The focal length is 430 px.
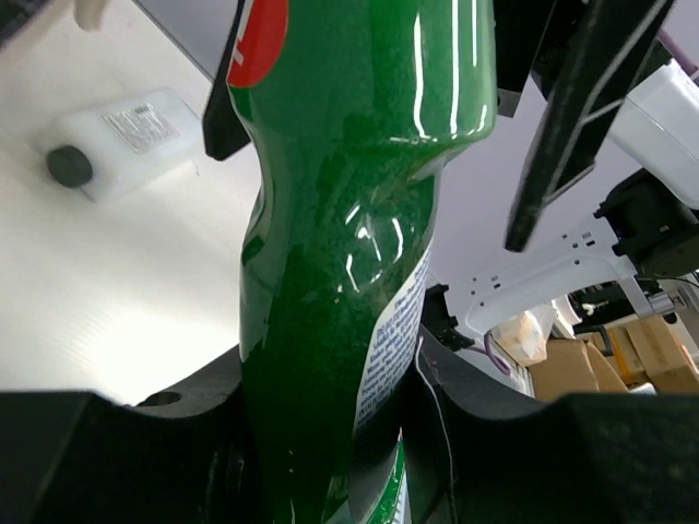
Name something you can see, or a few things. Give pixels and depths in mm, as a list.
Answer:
- white panel [393,328]: 76 mm

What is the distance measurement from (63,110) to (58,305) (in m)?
0.21

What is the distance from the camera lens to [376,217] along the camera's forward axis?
64 mm

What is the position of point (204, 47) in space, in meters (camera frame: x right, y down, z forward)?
(-0.234, -0.349, 0.674)

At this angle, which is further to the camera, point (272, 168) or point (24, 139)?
point (24, 139)

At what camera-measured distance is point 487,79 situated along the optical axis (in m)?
0.07

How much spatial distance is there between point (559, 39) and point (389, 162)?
21.5cm

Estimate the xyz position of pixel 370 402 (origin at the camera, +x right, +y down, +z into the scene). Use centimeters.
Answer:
(0.4, 2.5, 7.8)

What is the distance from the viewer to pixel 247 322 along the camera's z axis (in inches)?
2.98

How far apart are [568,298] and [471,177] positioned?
0.88 metres

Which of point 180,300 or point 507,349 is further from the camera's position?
point 507,349

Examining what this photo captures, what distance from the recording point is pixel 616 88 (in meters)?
0.14

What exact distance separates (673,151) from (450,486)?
0.34 meters

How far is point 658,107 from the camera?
27.1 cm

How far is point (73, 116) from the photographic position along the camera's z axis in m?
0.37

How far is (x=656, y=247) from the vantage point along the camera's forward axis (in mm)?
383

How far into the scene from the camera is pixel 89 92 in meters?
0.45

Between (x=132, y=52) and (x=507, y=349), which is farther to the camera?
(x=507, y=349)
